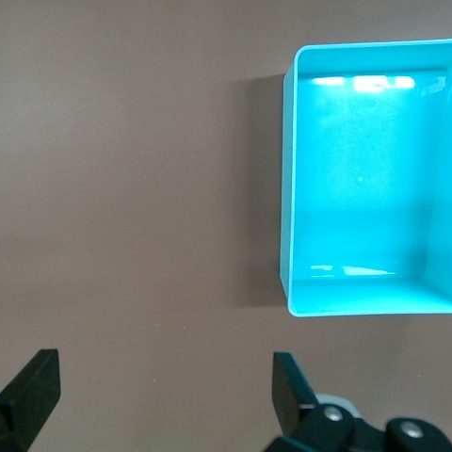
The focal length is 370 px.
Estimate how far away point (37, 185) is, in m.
0.534
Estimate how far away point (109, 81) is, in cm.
49.9
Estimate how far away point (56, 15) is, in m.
0.482
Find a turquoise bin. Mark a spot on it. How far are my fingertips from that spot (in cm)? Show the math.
Where the fingertips would meet: at (169, 360), depth ~ 16.4 cm
Turquoise bin: at (386, 197), depth ~ 52.4 cm
Ahead = object depth - fingertip depth = 52.4 - 16.4 = 36.0 cm
Right of the fingertips ~ 29.0 cm
Down from the fingertips ~ -10.4 cm
Distance = sqrt(ahead**2 + right**2 + down**2) = sqrt(36.0**2 + 29.0**2 + (-10.4)**2) = 47.4 cm
